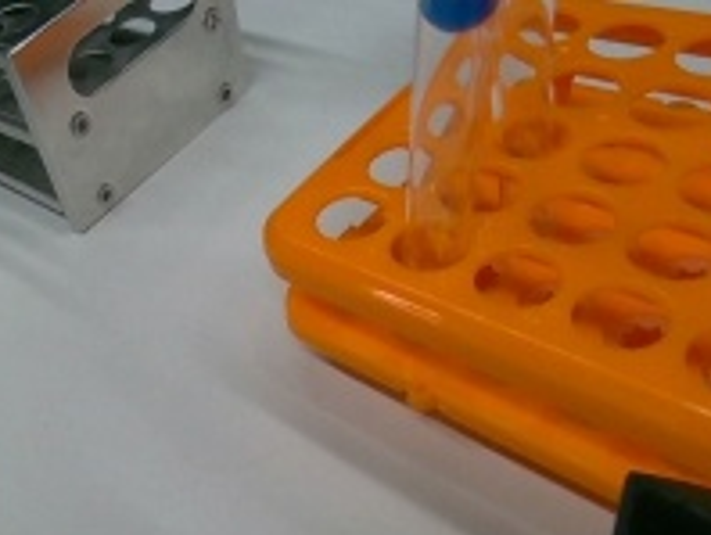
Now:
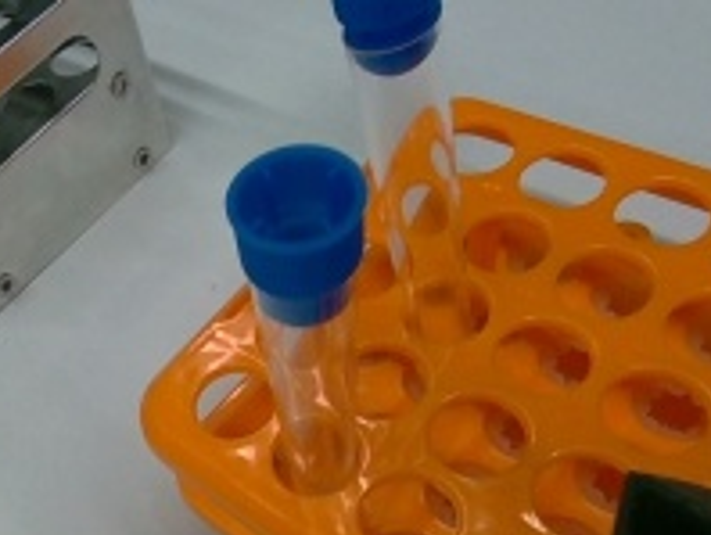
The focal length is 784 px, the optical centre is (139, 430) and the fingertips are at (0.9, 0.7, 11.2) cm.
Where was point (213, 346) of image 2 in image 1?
[333, 176]
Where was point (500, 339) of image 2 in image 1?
[585, 153]
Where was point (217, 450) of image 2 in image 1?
[340, 249]
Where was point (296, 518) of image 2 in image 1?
[422, 288]
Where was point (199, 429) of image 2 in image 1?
[321, 237]
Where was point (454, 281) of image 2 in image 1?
[541, 118]
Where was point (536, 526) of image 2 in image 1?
[634, 272]
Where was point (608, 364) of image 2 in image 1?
[680, 162]
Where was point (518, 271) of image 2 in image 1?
[593, 106]
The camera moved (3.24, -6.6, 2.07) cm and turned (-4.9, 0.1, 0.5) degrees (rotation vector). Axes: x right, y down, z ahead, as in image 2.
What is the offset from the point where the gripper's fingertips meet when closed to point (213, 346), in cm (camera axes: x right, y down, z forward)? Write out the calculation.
Same point in image 1: (333, 176)
Lens distortion: small
With the camera's turn undone = (333, 176) rotated by (4.9, -0.1, -0.5) degrees = (335, 98)
Parallax in y = 98 - 346 = -248 px
Pixels from centre = 98 - 430 = -332 px
Depth = (focal length × move down - pixels from centre × move ahead) / parallax = (784 × (-6.6) - (-332) × 2.07) / (-248) = (-5174.4 - (-687.24)) / (-248) = -4487.16 / (-248) = 18.1 cm
Right of the camera = (x - centre x) × depth / focal length = (213 - 139) × 18.1 / 784 = 1.7 cm
Down from the camera = (y - centre y) × depth / focal length = (346 - 430) × 18.1 / 784 = -1.9 cm
From the fingertips = (right, down, depth) - fingertips = (1.7, -1.9, 18.1) - (0.9, 0.7, 11.2) = (0.8, -2.6, 6.9) cm
If I closed now, would that point be between the fingertips? no
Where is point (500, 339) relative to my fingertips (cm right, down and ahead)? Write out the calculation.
Same point in image 1: (585, 153)
Lens distortion: small
With the camera's turn undone = (585, 153) rotated by (4.9, -0.1, -0.5) degrees = (596, 71)
Parallax in y = 71 - 339 = -268 px
Pixels from centre = 71 - 430 = -359 px
Depth = (focal length × move down - pixels from centre × move ahead) / parallax = (784 × (-6.6) - (-359) × 2.07) / (-268) = (-5174.4 - (-743.13)) / (-268) = -4431.27 / (-268) = 16.5 cm
Right of the camera = (x - centre x) × depth / focal length = (500 - 139) × 16.5 / 784 = 7.6 cm
Down from the camera = (y - centre y) × depth / focal length = (339 - 430) × 16.5 / 784 = -1.9 cm
From the fingertips = (right, down, depth) - fingertips = (7.6, -1.9, 16.5) - (0.9, 0.7, 11.2) = (6.7, -2.6, 5.3) cm
If I closed now, would that point be between the fingertips? no
